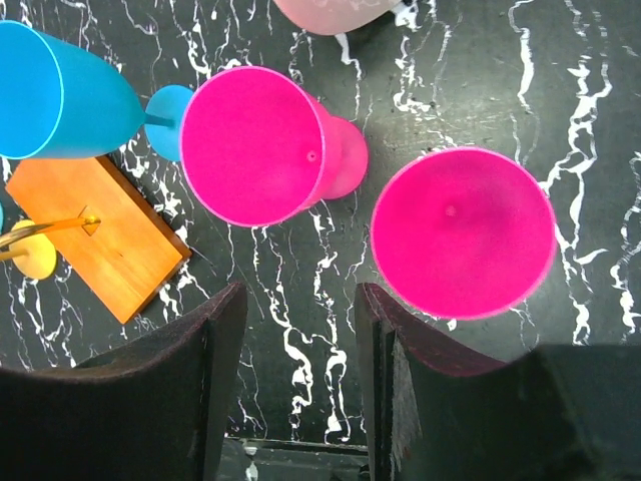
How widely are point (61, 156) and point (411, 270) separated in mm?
244

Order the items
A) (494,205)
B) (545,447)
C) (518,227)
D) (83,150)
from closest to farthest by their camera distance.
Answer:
(545,447)
(518,227)
(494,205)
(83,150)

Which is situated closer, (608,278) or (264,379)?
(608,278)

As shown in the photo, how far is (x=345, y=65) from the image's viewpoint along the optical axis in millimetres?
342

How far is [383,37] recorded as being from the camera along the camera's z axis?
0.329 meters

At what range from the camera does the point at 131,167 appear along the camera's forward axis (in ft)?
1.379

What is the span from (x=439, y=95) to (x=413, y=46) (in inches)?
1.81

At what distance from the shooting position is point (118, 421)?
52 mm

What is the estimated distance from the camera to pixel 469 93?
0.320m

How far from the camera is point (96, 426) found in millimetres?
50

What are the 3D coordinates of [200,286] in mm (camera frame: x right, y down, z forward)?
(-130, 45, 425)

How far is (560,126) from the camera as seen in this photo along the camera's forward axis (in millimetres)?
306

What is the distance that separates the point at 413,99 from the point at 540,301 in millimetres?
203

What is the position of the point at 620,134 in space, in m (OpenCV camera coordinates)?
(0.228, -0.083, 0.297)

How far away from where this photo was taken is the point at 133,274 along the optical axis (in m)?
0.420

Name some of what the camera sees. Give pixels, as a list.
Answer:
- pink glass (461, 230)

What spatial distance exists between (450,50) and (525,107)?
0.248 ft

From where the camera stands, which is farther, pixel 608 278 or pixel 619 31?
pixel 608 278
